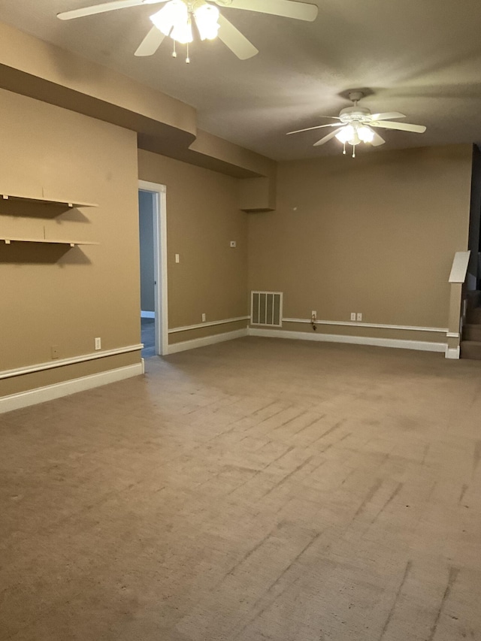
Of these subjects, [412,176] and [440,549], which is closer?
[440,549]

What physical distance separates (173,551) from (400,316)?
547cm

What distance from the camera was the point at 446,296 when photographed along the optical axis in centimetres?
651

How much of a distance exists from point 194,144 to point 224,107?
847 millimetres

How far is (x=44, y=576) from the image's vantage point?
1.88 m

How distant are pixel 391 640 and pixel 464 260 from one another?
5435mm

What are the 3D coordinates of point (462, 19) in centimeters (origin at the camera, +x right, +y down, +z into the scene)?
(143, -194, 312)

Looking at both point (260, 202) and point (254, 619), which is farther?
point (260, 202)

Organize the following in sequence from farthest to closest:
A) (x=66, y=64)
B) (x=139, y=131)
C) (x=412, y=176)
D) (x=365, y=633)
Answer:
(x=412, y=176) → (x=139, y=131) → (x=66, y=64) → (x=365, y=633)

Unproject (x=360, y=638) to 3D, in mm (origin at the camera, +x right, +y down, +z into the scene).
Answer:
(388, 1028, 1569)

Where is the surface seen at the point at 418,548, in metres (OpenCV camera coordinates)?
(0.76, 0.97, 2.07)

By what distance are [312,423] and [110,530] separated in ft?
5.98

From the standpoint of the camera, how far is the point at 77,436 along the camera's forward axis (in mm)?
3350

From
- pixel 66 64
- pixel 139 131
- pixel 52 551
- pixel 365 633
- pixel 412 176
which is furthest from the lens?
pixel 412 176

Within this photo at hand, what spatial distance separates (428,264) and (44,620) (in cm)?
614

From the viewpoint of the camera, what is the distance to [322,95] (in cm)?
452

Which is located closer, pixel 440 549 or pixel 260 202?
pixel 440 549

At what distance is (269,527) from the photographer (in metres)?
2.23

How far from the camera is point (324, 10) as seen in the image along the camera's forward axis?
3.01 m

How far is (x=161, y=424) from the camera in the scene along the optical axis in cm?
356

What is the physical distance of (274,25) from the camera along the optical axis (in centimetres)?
319

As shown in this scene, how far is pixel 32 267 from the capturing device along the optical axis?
4.05m

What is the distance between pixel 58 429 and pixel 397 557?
2.46m
